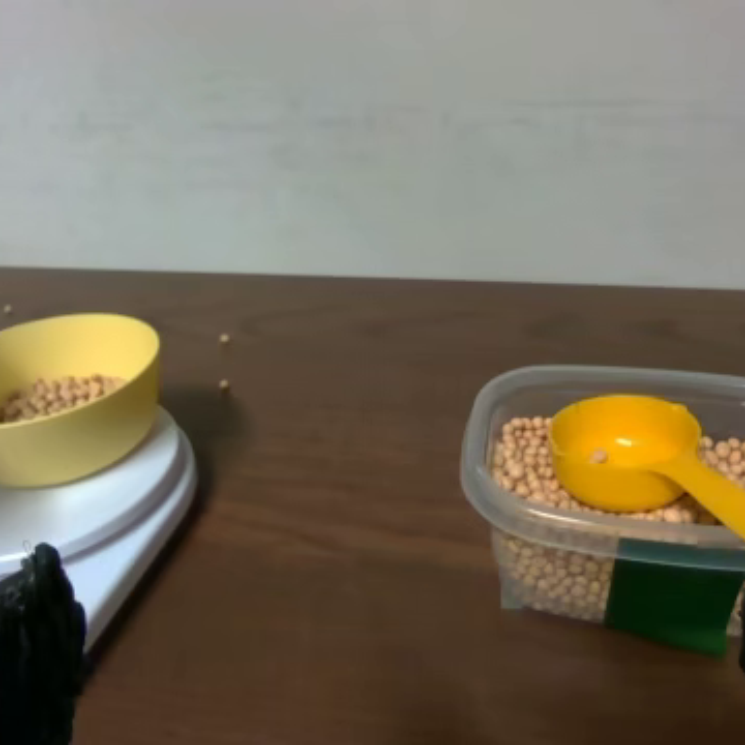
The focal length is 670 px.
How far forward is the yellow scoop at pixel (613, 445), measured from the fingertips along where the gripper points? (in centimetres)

20.0cm

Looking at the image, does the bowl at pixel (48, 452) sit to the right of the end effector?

no

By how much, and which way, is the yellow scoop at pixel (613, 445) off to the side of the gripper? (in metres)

right by 0.102m

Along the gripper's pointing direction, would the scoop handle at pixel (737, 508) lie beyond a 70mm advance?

yes

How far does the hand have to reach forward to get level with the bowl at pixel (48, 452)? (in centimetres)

18.7cm

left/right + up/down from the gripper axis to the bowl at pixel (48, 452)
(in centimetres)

left by 15.7cm / down by 8.9cm

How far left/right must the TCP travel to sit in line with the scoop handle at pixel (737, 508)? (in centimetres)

right by 12.3cm

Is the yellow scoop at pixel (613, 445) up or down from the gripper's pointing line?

down

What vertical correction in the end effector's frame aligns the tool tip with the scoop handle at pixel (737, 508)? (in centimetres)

down by 7.4cm

